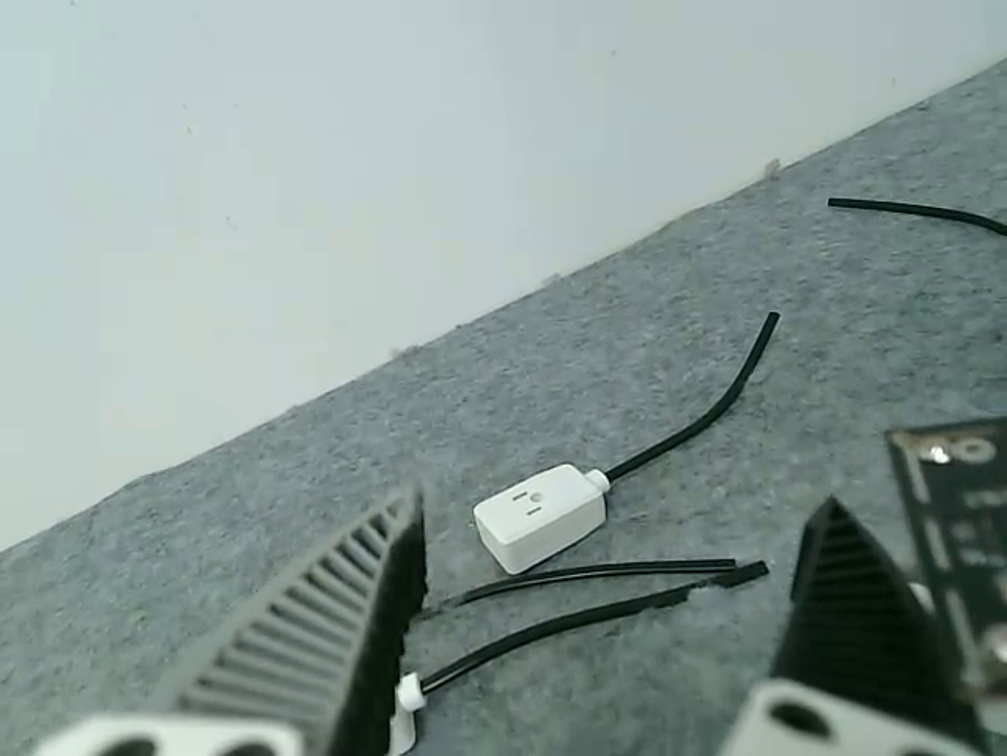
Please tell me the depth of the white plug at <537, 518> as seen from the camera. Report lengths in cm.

29.1 cm

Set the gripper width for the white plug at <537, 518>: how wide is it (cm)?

3.3 cm

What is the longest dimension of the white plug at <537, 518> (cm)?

5.9 cm

